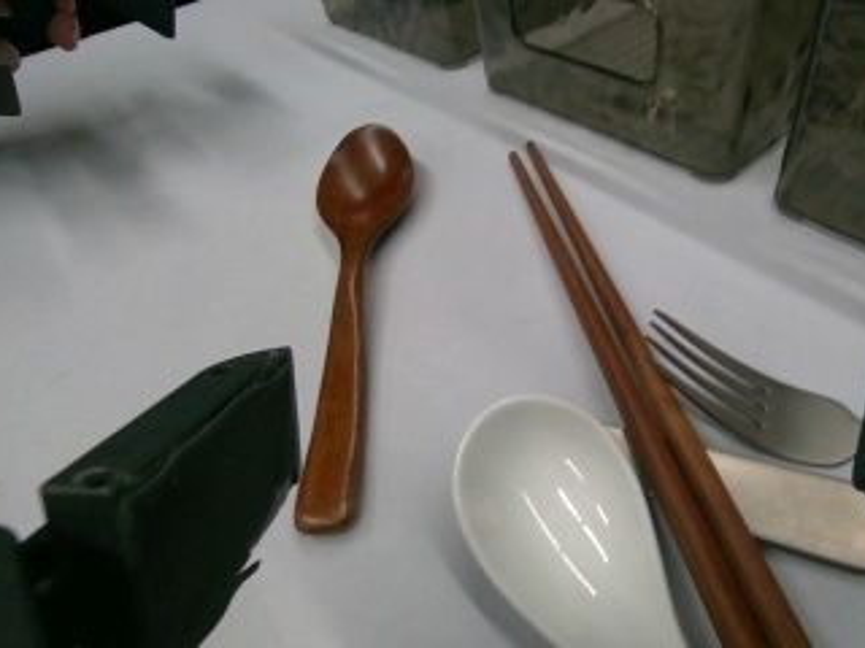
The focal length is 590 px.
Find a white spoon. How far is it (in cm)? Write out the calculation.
Location: (552, 519)
Edges: (476, 554), (646, 508)
Span in pixels = √((646 - 476)² + (554 - 508)²) = 176 px
True span ≈ 4.0 cm
Depth = focal length · true span / span in pixels = 590 · 4.0 / 176 = 13.4 cm
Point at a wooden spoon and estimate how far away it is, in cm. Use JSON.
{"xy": [366, 174], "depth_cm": 23.8}
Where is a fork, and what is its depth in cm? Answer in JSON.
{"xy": [796, 425], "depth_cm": 15.6}
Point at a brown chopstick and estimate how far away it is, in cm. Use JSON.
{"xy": [712, 535], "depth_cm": 12.9}
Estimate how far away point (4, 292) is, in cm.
24.7
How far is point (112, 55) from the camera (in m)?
0.429
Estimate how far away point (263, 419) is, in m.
0.073
